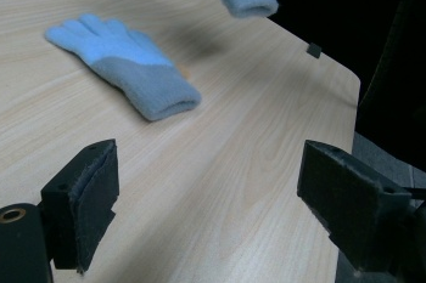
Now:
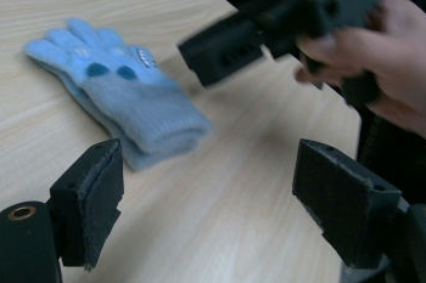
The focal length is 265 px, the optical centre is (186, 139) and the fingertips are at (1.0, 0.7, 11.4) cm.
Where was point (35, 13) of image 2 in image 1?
[50, 9]
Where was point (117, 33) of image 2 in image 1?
[121, 21]
